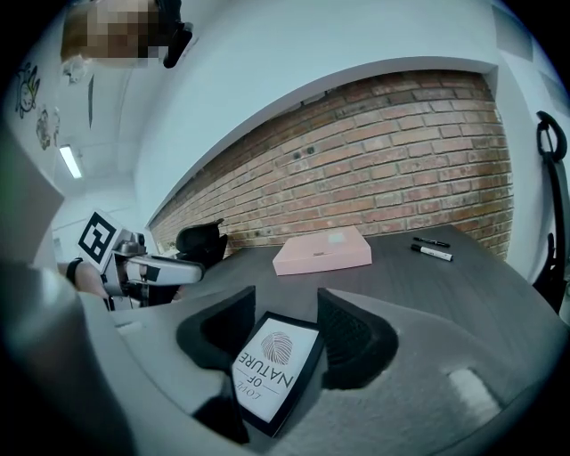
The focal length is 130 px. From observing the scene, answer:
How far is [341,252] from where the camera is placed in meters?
0.38

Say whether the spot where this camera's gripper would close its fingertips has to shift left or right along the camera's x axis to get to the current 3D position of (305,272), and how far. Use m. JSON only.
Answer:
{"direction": "right", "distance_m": 0.071}

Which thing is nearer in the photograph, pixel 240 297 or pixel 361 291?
pixel 240 297

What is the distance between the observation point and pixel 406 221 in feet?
1.50

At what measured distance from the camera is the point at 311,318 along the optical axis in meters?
0.25

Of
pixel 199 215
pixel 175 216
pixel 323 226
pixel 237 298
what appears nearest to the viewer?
pixel 237 298

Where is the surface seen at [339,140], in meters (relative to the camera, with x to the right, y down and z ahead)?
(0.230, -0.350, 0.500)

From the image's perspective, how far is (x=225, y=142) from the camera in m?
0.66

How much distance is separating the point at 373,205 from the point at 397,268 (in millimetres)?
299

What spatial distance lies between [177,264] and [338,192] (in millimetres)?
592

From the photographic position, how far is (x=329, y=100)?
460 millimetres

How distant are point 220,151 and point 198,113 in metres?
0.33

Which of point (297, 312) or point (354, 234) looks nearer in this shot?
point (297, 312)

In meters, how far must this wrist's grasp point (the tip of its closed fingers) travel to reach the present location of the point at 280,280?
0.34

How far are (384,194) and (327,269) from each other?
387 millimetres

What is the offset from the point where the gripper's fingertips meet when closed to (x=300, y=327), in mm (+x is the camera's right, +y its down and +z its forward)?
(37, 152, 119)

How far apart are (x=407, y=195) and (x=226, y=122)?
0.90 m

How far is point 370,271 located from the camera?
1.085 feet

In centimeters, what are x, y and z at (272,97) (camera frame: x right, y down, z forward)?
(-5.4, -51.4, 43.6)

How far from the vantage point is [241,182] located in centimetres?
79.1

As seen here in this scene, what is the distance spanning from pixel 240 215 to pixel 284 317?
28.30 inches

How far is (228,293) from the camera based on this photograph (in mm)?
76

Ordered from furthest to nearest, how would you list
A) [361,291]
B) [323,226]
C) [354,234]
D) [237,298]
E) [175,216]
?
1. [175,216]
2. [323,226]
3. [354,234]
4. [361,291]
5. [237,298]

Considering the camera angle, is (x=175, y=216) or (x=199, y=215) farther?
(x=175, y=216)

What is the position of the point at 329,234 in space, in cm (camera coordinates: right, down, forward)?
(18.1, 4.9, 54.5)

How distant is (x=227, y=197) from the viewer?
882 mm

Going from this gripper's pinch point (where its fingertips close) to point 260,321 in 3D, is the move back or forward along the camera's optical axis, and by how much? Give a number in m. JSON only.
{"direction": "forward", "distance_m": 0.157}
